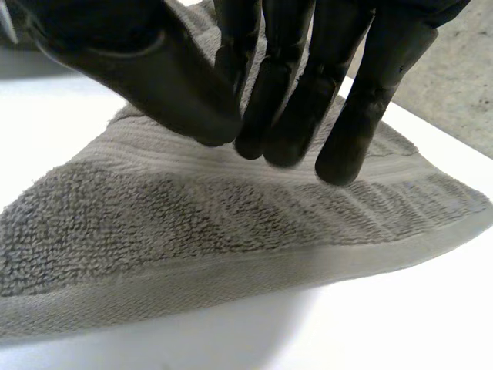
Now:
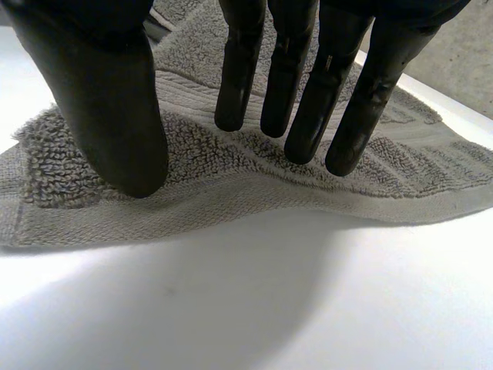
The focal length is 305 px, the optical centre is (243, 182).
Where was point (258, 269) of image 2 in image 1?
[240, 338]
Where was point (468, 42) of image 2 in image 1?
[441, 70]
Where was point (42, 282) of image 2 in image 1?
out of view
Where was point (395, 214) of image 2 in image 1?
[373, 262]
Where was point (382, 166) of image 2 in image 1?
[361, 210]
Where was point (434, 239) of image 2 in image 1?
[410, 286]
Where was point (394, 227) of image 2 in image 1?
[372, 277]
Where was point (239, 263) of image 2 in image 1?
[221, 333]
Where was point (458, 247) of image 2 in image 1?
[433, 294]
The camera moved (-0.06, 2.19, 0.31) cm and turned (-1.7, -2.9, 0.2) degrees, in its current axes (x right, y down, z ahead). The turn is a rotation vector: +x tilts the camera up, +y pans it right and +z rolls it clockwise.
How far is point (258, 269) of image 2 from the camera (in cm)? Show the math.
Match in image 1: (240, 338)
Lens distortion: small
With the camera's turn undone = (240, 338) rotated by (1.7, 2.9, -0.2) degrees = (256, 327)
Disparity in y = 327 − 269 = 58 px
Pixels from centre = 327 − 182 = 145 px
Depth = (focal length × move down − pixels from centre × move ahead) ÷ disparity = (305 × 2.19 − 145 × 0.31) ÷ 58 = (667.95 − 44.95) ÷ 58 = 623 ÷ 58 = 10.7 cm
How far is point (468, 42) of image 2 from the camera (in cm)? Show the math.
Match in image 1: (441, 70)
Lens distortion: small
With the camera's turn undone = (441, 70) rotated by (1.7, 2.9, -0.2) degrees = (466, 55)
Disparity in y = 55 − 42 = 13 px
Pixels from centre = 55 − 182 = -127 px
Depth = (focal length × move down − pixels from centre × move ahead) ÷ disparity = (305 × 2.19 − (-127) × 0.31) ÷ 13 = (667.95 − (-39.37)) ÷ 13 = 707.32 ÷ 13 = 54.4 cm
